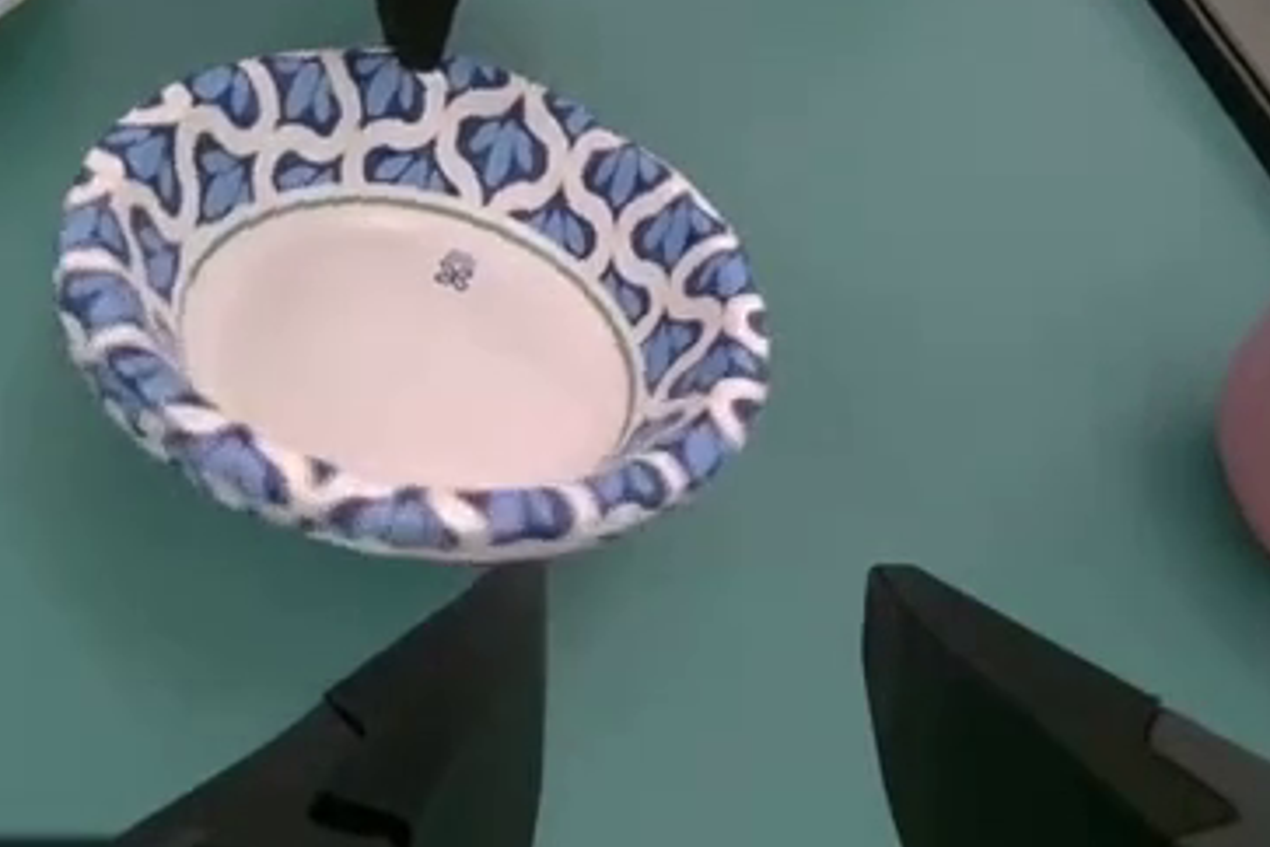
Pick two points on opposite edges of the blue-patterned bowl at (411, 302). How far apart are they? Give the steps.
Physical size ≈ 18.3 cm
Edge pixels: (57, 263), (769, 348)
Apparent size = √((769 - 57)² + (348 - 263)²) = 717 px
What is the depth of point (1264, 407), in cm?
39.7
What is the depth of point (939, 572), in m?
0.373
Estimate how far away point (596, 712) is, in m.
0.314
